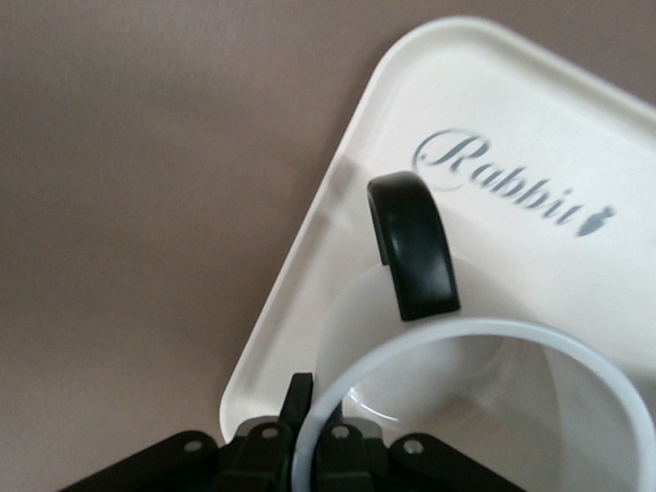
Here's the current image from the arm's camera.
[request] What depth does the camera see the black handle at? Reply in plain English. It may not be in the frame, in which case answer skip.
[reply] The distance between the lens and the black handle is 11.5 cm.
